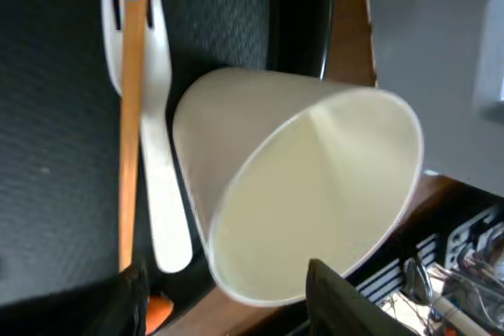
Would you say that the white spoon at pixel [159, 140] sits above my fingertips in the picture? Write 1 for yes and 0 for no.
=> 1.
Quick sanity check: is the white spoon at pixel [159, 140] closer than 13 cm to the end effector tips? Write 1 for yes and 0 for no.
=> 1
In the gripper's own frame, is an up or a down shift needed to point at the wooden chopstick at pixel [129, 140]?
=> The gripper should go up.
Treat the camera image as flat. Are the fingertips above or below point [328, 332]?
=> In the camera image, the fingertips are above point [328, 332].
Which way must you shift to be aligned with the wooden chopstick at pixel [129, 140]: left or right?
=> Left for the wooden chopstick at pixel [129, 140].
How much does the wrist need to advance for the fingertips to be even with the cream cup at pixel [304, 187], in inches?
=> Around 1.8 in forward.
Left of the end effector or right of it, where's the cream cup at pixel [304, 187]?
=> Looks like right.
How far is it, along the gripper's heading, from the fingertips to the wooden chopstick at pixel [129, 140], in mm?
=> Around 55 mm to go.
